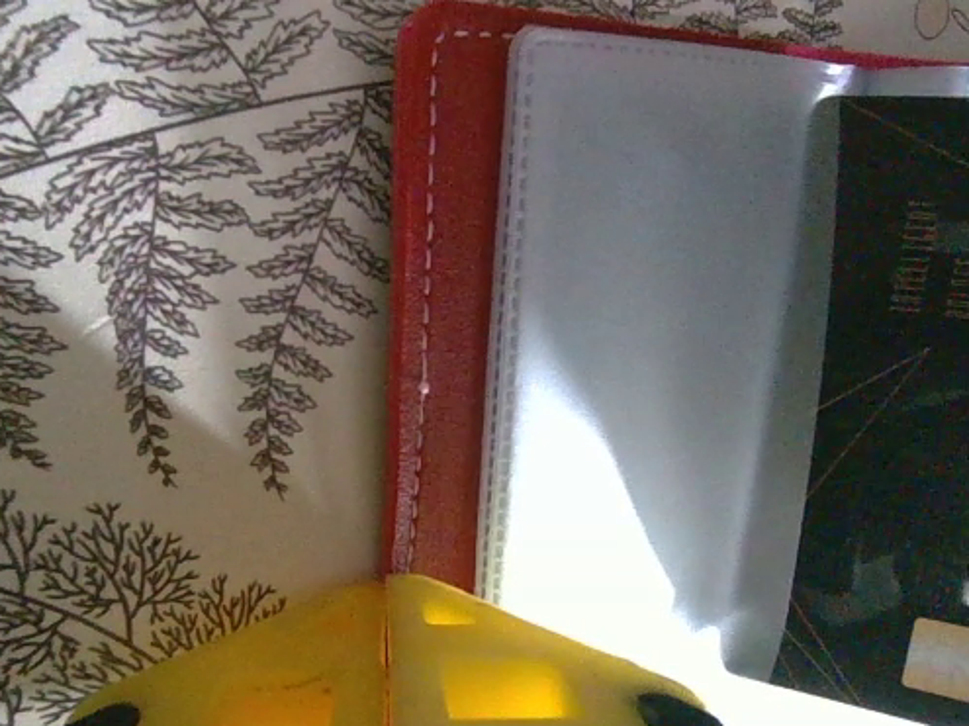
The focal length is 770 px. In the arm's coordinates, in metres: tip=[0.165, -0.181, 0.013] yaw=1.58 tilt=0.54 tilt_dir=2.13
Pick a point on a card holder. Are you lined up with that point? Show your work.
Card holder: pixel (445, 259)
Going straight down, the gripper lands at: (380, 609)
Offset right in the image ≈ 0.006 m
Offset up in the image ≈ 0.044 m
Image right, in the arm's axes = (cos(yaw), sin(yaw)) = (cos(1.58), sin(1.58)) = (-0.009, 1.000)
Image up, in the arm's axes = (-sin(yaw), cos(yaw)) = (-1.000, -0.009)
Move = offset right · image right + offset up · image up = 0.006 · (-0.009, 1.000) + 0.044 · (-1.000, -0.009) = (-0.044, 0.006) m
Target = tip + move = (0.165, -0.181) + (-0.044, 0.006) = (0.121, -0.175) m
Length of the move = √((-0.044)² + 0.006²) = 0.044 m
Lined up (within 0.02 m)? 0.044 ≥ 0.02, so no
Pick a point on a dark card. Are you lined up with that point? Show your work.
Dark card: pixel (915, 357)
Going straight down, the gripper lands at: (380, 609)
Offset right in the image ≈ 0.071 m
Offset up in the image ≈ 0.028 m
Image right, in the arm's axes = (cos(yaw), sin(yaw)) = (cos(1.58), sin(1.58)) = (-0.009, 1.000)
Image up, in the arm's axes = (-sin(yaw), cos(yaw)) = (-1.000, -0.009)
Move = offset right · image right + offset up · image up = 0.071 · (-0.009, 1.000) + 0.028 · (-1.000, -0.009) = (-0.029, 0.071) m
Target = tip + move = (0.165, -0.181) + (-0.029, 0.071) = (0.136, -0.110) m
Length of the move = √((-0.029)² + 0.071²) = 0.077 m
Lined up (within 0.02 m)? 0.077 ≥ 0.02, so no
